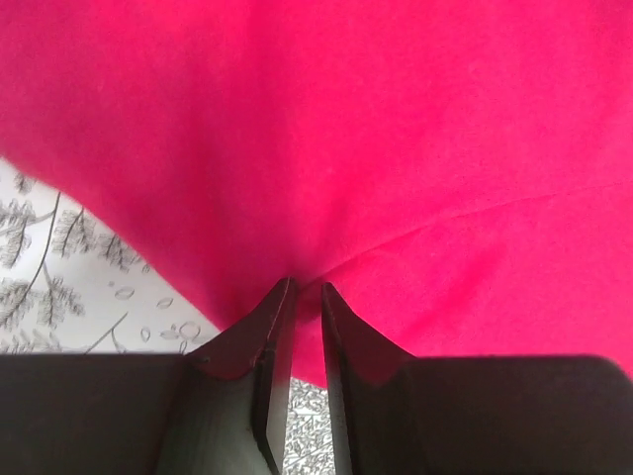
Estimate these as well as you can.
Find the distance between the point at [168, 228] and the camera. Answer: Around 13.6 centimeters
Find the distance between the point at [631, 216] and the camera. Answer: Around 15.1 centimeters
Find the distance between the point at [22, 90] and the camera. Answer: Around 11.2 centimeters
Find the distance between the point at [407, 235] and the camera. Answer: Around 14.3 centimeters
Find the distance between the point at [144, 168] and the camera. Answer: Around 12.7 centimeters
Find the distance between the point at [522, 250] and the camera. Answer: Around 15.3 centimeters
